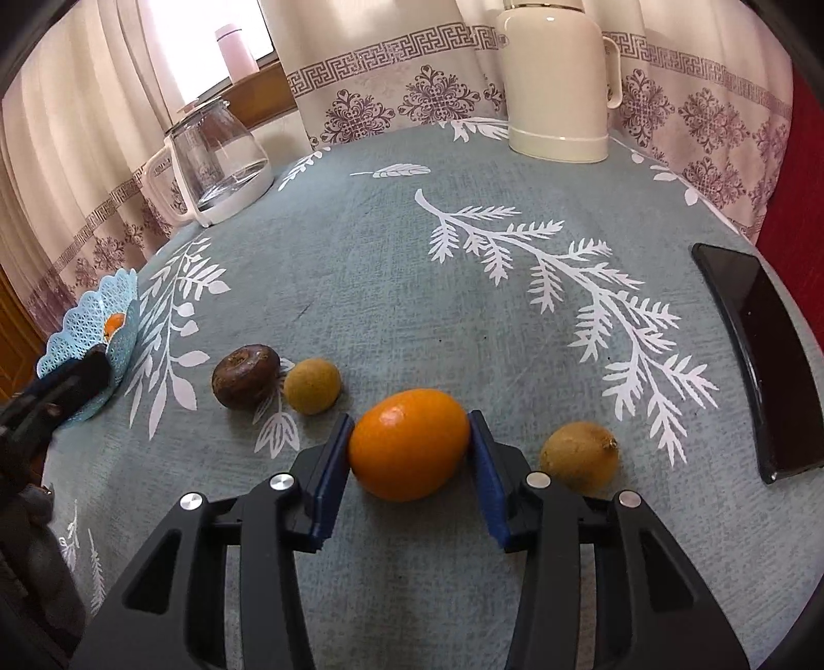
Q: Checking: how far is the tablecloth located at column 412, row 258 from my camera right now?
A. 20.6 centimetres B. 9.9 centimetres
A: A.
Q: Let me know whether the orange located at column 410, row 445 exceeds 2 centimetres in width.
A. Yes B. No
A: A.
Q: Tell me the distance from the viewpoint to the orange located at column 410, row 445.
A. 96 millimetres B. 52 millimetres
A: A.
